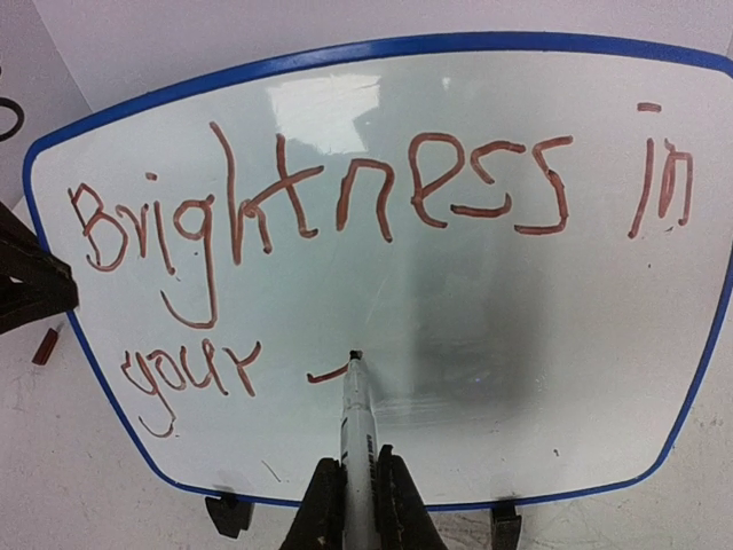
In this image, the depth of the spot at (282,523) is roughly twenty-one centimetres.
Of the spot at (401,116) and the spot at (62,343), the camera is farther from the spot at (62,343).
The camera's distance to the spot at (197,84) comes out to eleven centimetres.
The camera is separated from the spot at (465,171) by eleven centimetres.
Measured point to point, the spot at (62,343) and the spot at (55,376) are four centimetres apart.
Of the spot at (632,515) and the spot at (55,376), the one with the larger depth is the spot at (55,376).
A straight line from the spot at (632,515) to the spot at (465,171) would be twenty-three centimetres long.
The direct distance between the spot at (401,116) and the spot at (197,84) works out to seven centimetres.
